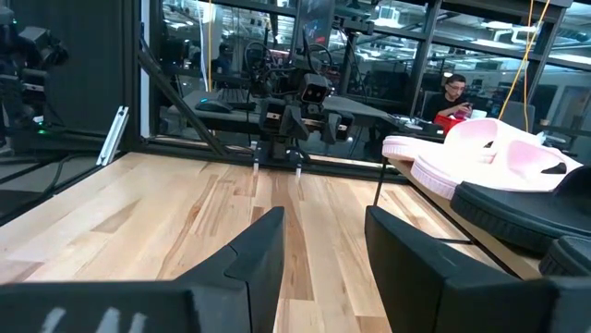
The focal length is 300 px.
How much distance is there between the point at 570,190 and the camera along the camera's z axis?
0.273 metres

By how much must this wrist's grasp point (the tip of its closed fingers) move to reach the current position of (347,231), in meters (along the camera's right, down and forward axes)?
(0.069, 0.092, 0.404)

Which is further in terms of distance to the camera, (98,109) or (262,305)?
(98,109)

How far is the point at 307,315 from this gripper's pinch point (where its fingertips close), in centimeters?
25.7

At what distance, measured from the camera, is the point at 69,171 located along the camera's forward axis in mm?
561

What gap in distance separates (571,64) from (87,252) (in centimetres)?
484.7

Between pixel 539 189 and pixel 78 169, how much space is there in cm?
72.5

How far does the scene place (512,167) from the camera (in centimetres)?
35.6

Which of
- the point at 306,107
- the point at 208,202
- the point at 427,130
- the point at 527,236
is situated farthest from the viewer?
the point at 427,130

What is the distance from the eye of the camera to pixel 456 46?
134.56 inches

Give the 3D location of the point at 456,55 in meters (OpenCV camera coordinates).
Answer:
(1.797, -1.286, 3.439)

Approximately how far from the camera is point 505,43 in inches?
134.85

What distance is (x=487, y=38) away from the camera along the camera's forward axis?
3405 mm

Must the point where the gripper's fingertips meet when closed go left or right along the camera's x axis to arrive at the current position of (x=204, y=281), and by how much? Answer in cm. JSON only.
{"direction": "left", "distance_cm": 2.9}

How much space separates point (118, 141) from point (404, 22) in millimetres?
3463

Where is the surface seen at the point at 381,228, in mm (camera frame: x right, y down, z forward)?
(24, 18, 88)

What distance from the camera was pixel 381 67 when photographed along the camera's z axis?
344.5 centimetres

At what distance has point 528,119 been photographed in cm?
342.3

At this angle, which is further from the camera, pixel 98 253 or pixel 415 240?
pixel 98 253

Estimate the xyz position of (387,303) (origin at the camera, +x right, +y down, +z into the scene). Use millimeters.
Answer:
(25, 40, 86)

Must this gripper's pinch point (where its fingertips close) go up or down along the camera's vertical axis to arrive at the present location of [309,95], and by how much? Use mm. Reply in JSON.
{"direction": "up", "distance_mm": 161}

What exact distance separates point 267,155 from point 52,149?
1.559ft

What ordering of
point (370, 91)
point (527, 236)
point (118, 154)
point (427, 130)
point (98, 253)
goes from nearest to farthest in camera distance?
point (527, 236), point (98, 253), point (118, 154), point (427, 130), point (370, 91)

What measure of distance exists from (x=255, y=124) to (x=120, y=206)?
0.616m

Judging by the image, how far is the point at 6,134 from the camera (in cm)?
67.0

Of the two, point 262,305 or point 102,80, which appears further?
point 102,80

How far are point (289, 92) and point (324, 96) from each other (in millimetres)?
83
